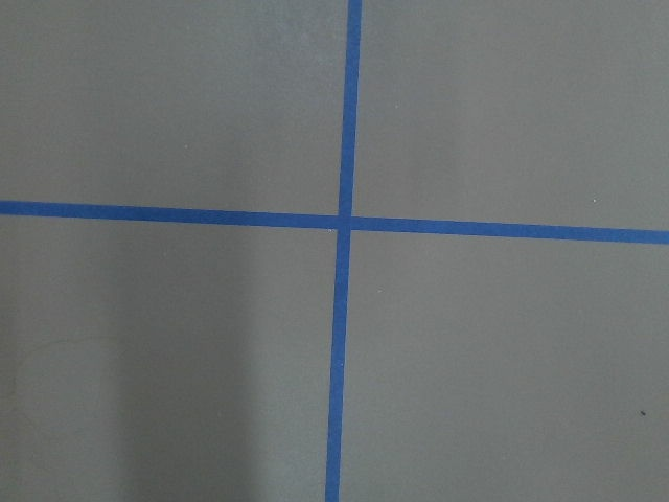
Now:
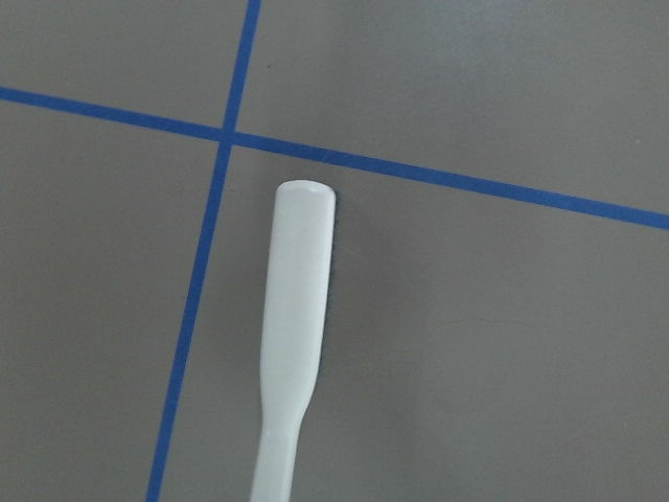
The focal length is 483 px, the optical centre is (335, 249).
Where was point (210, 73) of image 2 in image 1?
out of view
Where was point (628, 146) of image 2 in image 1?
[177, 151]
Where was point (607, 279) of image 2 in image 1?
[181, 280]
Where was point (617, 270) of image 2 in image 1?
[188, 270]
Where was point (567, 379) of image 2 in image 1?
[160, 383]
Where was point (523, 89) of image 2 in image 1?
[68, 109]
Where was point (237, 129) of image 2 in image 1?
out of view
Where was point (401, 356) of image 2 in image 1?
out of view
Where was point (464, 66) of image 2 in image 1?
[8, 93]
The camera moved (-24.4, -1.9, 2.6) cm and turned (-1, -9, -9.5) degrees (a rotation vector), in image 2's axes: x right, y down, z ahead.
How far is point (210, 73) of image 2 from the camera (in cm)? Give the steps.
Same point in image 1: out of view, so can't triangulate
Depth: about 36.1 cm
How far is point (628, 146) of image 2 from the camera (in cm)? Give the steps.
Same point in image 1: (177, 151)
Lens distortion: small
Corrected for the turn = (177, 151) rotated by (1, 9, 9.5) degrees = (275, 128)
Shift in x = 275 - 628 = -353 px
Pixels from centre = 275 - 335 = -60 px
Depth = (focal length * move right - pixels from centre * move ahead) / shift = (483 * (-24.4) - (-60) * 2.6) / (-353) = (-11785.2 - (-156)) / (-353) = -11629.2 / (-353) = 32.9 cm
